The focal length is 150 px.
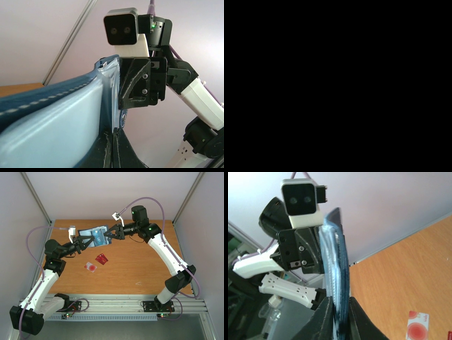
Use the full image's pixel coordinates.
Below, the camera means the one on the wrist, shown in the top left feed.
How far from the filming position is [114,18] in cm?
18.4

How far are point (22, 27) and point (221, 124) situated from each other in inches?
29.37

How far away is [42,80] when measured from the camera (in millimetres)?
905

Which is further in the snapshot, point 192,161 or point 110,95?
point 192,161

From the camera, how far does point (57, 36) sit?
30.75 inches

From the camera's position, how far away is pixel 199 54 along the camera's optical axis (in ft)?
2.29

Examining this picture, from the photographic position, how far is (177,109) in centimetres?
75.0

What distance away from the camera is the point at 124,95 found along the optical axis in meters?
0.15

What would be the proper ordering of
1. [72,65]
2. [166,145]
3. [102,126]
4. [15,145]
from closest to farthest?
[15,145] → [102,126] → [166,145] → [72,65]

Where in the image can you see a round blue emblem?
[122,119]

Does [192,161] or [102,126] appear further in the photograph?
[192,161]

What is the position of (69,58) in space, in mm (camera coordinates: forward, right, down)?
(883, -258, -151)

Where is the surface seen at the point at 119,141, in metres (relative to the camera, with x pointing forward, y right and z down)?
(0.073, 0.004, 0.029)

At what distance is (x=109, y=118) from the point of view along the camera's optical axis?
0.327ft

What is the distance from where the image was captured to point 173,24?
71.3 centimetres

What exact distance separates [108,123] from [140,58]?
121 mm

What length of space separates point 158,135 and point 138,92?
26.84 inches

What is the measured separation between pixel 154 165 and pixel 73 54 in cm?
79.0
